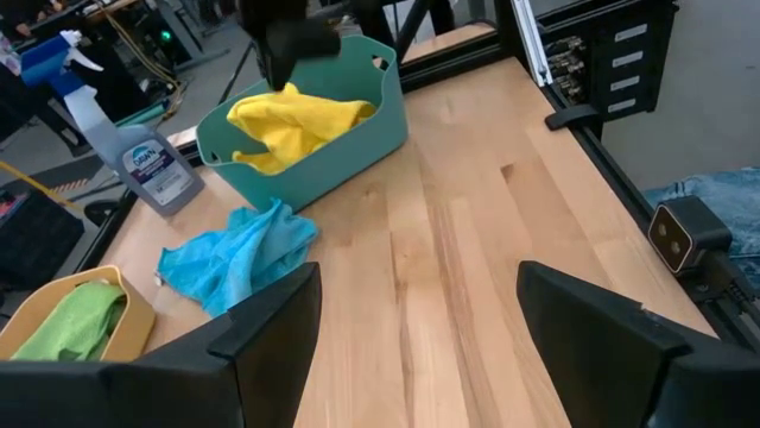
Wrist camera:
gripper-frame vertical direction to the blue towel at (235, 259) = down
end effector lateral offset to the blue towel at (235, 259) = left 17.2 cm
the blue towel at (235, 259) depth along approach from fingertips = 28.1 cm
